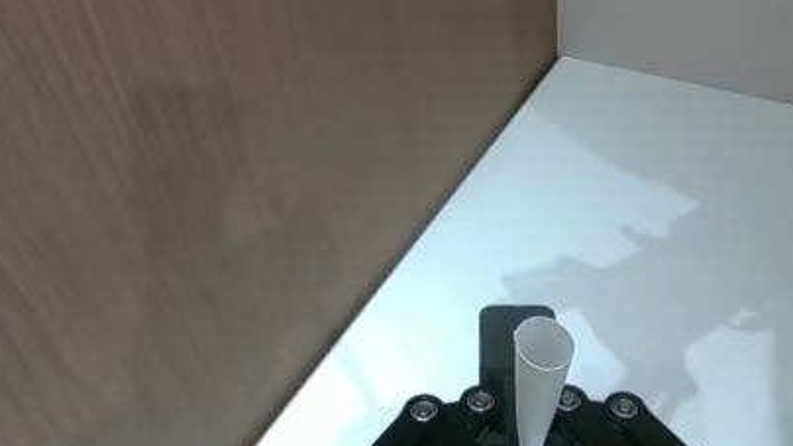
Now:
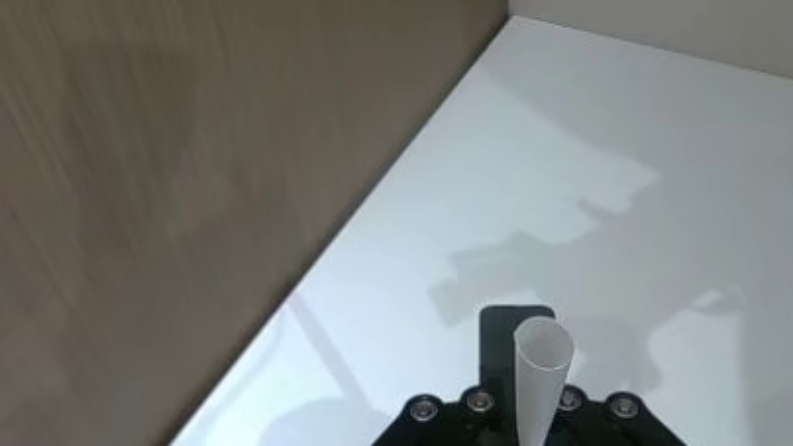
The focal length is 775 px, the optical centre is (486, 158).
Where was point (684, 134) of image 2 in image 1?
[722, 165]
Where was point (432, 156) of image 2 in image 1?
[486, 188]
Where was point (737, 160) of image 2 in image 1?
[772, 188]
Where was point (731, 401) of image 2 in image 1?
[760, 412]
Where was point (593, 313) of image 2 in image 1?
[633, 330]
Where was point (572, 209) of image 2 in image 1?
[614, 235]
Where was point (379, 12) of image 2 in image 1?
[436, 59]
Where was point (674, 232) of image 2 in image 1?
[710, 257]
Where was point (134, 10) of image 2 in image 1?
[229, 66]
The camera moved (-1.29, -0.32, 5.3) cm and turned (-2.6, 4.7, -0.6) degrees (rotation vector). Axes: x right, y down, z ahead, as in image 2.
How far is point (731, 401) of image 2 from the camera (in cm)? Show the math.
In image 1: (760, 412)
Lens distortion: small
With the camera's turn undone = (760, 412) rotated by (2.6, -4.7, 0.6) degrees = (685, 370)
Disparity in x = 685 - 731 = -46 px
Pixels from centre = 685 - 486 = 199 px
Depth = (focal length * move right - pixels from centre * move ahead) / disparity = (775 * (-1.29) - 199 * 5.3) / (-46) = (-999.75 - 1054.7) / (-46) = -2054.45 / (-46) = 44.7 cm
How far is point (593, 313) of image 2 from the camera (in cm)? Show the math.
In image 1: (633, 330)
Lens distortion: small
With the camera's turn undone = (633, 330) rotated by (2.6, -4.7, 0.6) degrees = (565, 293)
Disparity in x = 565 - 593 = -28 px
Pixels from centre = 565 - 486 = 79 px
Depth = (focal length * move right - pixels from centre * move ahead) / disparity = (775 * (-1.29) - 79 * 5.3) / (-28) = (-999.75 - 418.7) / (-28) = -1418.45 / (-28) = 50.7 cm
